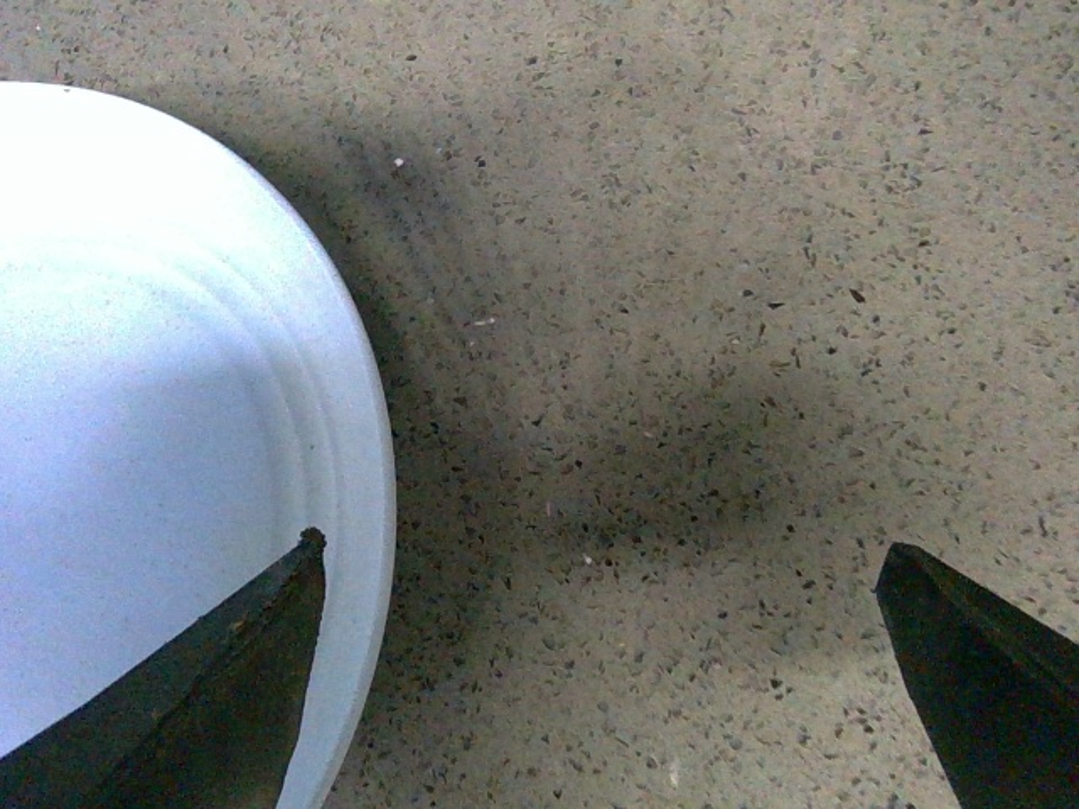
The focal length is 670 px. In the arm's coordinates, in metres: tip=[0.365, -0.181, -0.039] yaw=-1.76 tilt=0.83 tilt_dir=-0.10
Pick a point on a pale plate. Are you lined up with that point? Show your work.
Pale plate: pixel (193, 405)
Where the gripper would land if lowered straight down: (594, 584)
Gap right in the image ≈ -0.099 m
Gap up in the image ≈ 0.041 m
Image right, in the arm's axes = (cos(yaw), sin(yaw)) = (cos(-1.76), sin(-1.76)) = (-0.188, -0.982)
Image up, in the arm's axes = (-sin(yaw), cos(yaw)) = (0.982, -0.188)
Move = gap right * image right + gap up * image up = -0.099 * (-0.188, -0.982) + 0.041 * (0.982, -0.188) = (0.059, 0.090) m
New position = tip + move = (0.365, -0.181) + (0.059, 0.090) = (0.424, -0.091) m
Distance to move = sqrt(0.059^2 + 0.090^2) = 0.108 m
Lined up (within 0.02 m)? 0.108 >= 0.02, so no
